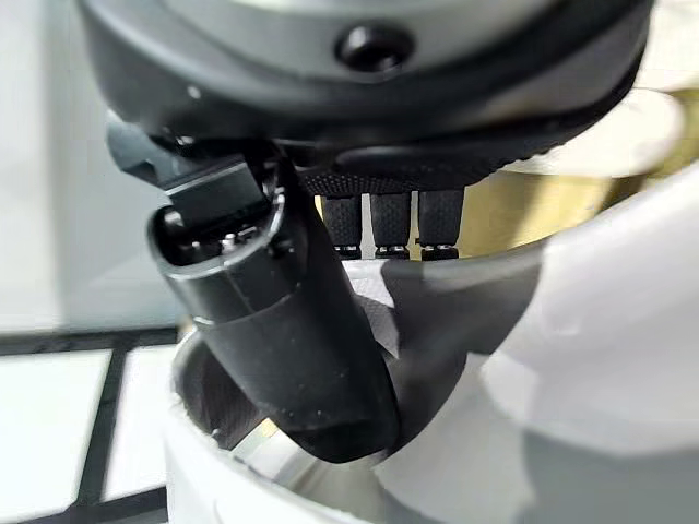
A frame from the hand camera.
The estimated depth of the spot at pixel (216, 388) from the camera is 3.2 in.
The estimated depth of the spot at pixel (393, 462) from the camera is 3.8 in.
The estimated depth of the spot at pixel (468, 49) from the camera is 1.8 in.
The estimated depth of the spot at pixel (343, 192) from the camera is 3.5 in.
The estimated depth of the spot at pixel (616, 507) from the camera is 3.1 in.
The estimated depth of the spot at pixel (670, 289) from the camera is 3.7 in.
